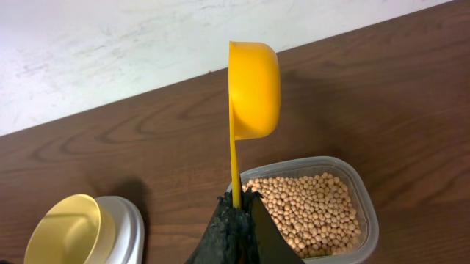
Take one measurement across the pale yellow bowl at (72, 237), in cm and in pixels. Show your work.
Actual span ~ 11.5 cm
Opposite edges: (35, 229), (114, 229)
Span in the image = 114 - 35 = 79 px
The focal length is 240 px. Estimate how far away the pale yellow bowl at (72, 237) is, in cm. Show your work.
Depth = focal length * actual span / span in the image = 240 * 11.5 / 79 = 34.9 cm
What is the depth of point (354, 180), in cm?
26.2
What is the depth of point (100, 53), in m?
0.481
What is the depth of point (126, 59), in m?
0.496
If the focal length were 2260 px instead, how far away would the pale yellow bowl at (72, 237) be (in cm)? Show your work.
Depth = focal length * actual span / span in the image = 2260 * 11.5 / 79 = 329.0 cm
